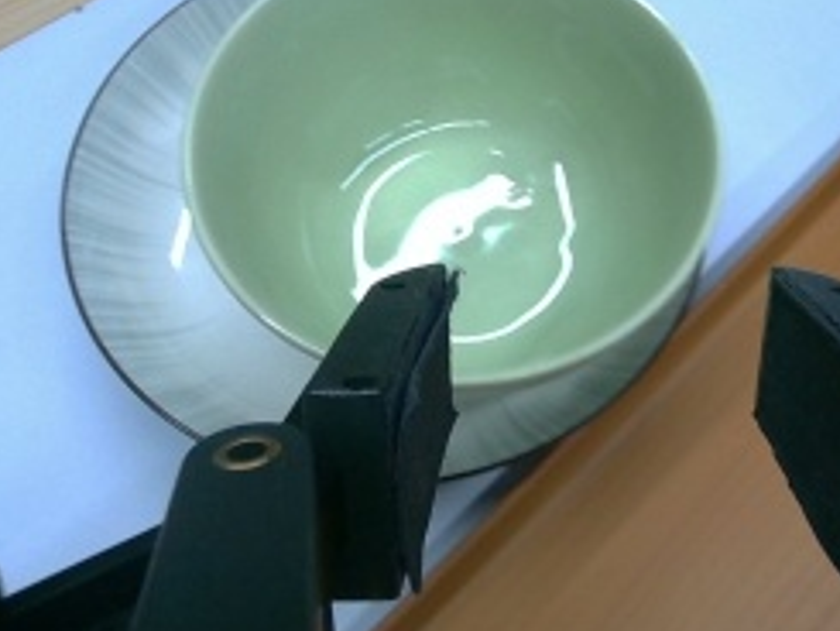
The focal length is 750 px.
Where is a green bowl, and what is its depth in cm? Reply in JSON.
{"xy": [450, 108], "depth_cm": 23.3}
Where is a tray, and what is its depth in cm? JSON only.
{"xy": [642, 584], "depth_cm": 19.8}
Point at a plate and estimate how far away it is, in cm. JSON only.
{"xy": [204, 365], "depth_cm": 20.3}
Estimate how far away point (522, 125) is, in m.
0.233
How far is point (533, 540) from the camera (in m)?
0.201
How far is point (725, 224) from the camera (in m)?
0.249
